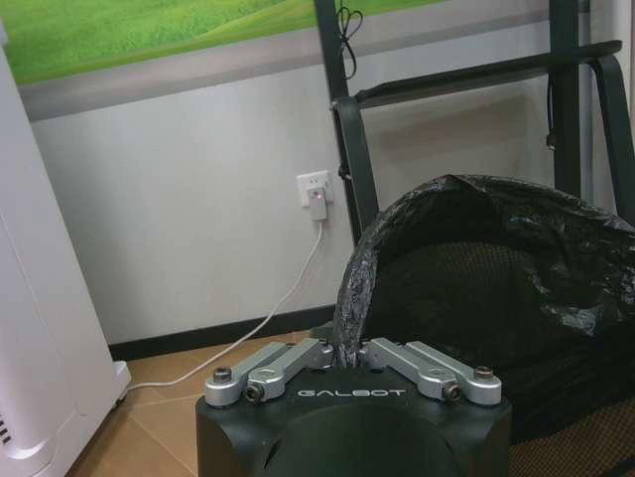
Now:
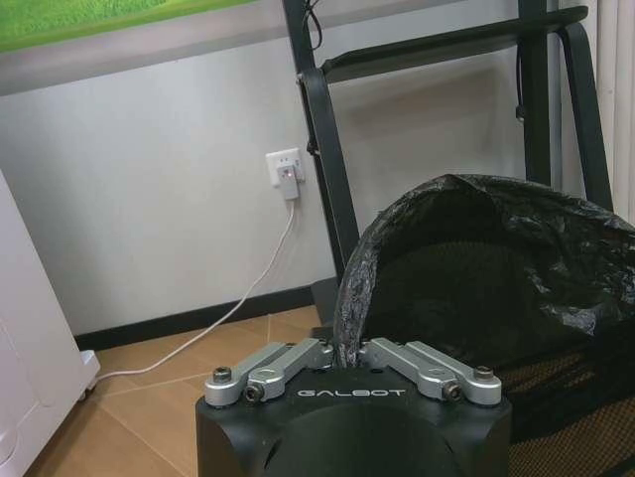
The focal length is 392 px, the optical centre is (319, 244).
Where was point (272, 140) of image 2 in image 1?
[303, 162]
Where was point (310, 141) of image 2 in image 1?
[341, 166]
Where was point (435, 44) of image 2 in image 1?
[467, 76]
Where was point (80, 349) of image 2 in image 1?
[113, 359]
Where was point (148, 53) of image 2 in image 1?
[188, 78]
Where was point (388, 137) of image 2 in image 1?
[417, 162]
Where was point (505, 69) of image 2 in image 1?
[536, 97]
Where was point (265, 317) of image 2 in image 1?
[289, 334]
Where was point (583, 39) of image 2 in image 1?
[616, 70]
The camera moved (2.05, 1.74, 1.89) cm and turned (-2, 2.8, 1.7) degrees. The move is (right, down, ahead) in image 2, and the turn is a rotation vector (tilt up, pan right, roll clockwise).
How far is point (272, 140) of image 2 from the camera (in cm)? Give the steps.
Match in image 1: (303, 162)
Lens distortion: small
Corrected for the turn = (303, 162) rotated by (2, -2.8, -1.7) degrees = (281, 148)
Shift in x = 281 - 272 = 9 px, too small to triangulate
Depth by eye ~ 98.3 cm
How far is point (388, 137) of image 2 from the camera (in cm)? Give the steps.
Match in image 1: (417, 162)
Lens distortion: small
Corrected for the turn = (417, 162) rotated by (2, -2.8, -1.7) degrees = (395, 146)
Shift in y = 146 - 137 = 9 px, too small to triangulate
Depth by eye ~ 100.5 cm
